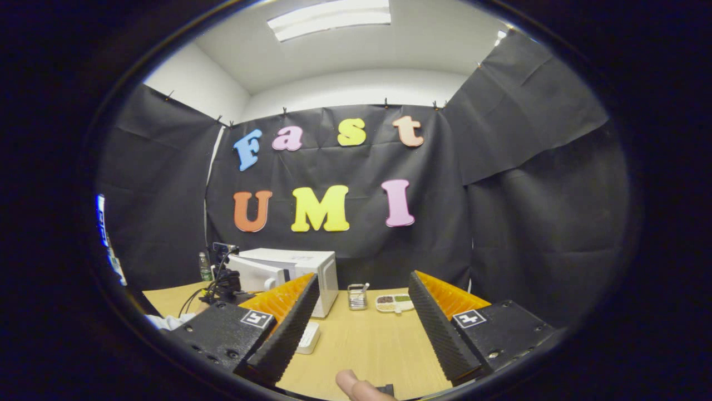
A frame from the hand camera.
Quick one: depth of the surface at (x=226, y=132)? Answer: approximately 109.1 cm
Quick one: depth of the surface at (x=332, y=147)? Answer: approximately 106.2 cm
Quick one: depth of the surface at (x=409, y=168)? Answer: approximately 99.5 cm
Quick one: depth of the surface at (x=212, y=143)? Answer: approximately 98.9 cm
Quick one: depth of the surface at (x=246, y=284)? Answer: approximately 50.8 cm
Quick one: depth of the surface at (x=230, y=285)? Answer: approximately 28.0 cm
